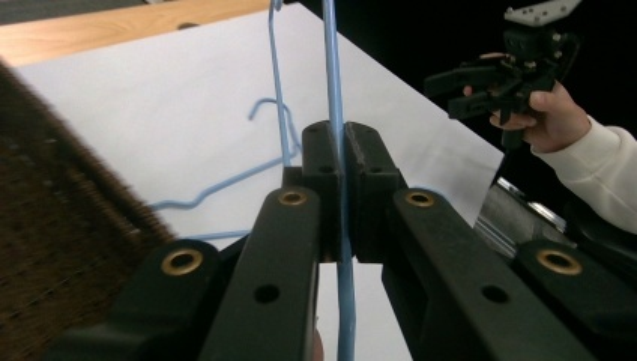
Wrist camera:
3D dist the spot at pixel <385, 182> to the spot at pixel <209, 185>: 28.3 cm.
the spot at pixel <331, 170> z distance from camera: 9.3 cm.
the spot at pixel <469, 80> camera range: 38.7 cm.
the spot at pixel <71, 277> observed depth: 24.3 cm.
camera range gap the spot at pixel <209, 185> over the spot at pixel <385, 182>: 25.1 cm.
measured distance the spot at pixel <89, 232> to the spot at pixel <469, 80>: 42.1 cm.
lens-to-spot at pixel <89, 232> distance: 26.6 cm.
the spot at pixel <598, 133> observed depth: 38.7 cm.
